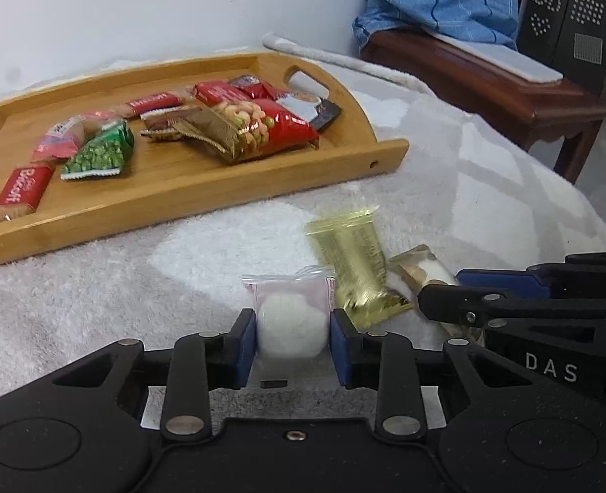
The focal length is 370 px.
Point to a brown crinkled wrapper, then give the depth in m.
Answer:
(199, 131), 0.238 m

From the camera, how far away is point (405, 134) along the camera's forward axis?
0.337 m

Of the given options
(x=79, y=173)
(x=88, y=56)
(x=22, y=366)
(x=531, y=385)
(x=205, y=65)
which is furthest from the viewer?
(x=88, y=56)

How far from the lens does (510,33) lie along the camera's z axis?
75.2cm

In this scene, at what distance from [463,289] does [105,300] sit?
180mm

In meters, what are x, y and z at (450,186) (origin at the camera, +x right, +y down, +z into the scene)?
(0.122, -0.049, 0.285)

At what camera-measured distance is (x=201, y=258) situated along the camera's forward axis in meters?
0.204

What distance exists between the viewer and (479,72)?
1.642 ft

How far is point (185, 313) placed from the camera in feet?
0.586

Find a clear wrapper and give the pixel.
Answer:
(291,325)

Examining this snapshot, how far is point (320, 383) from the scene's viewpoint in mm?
153

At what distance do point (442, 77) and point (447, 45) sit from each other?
156mm

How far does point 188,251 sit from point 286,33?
0.620 m

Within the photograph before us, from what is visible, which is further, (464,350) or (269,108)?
(269,108)

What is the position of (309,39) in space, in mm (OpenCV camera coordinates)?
(15, -427, 684)

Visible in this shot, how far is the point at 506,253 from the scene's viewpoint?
0.242m

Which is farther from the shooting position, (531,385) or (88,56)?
(88,56)

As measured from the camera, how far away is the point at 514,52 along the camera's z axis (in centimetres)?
68.4

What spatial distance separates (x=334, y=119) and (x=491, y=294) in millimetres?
196
